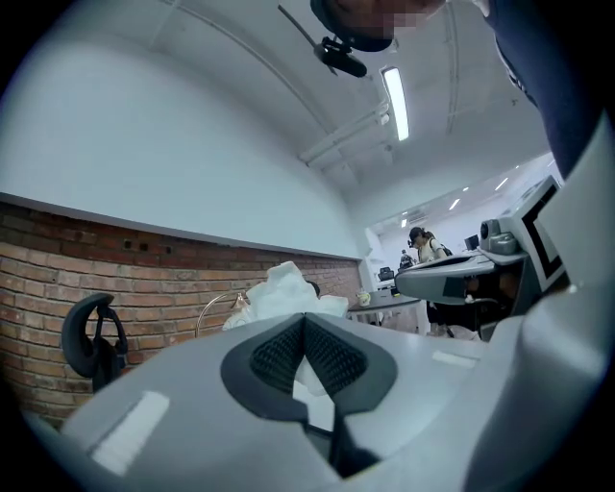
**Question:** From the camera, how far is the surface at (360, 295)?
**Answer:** The depth is 1601 mm.

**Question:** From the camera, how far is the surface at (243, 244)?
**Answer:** The depth is 799 mm.

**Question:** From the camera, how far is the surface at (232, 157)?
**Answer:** The depth is 836 mm.

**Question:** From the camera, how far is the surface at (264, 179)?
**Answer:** The depth is 1067 mm.

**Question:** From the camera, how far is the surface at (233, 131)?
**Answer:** The depth is 900 mm.

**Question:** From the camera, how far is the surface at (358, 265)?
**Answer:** The depth is 2939 mm.

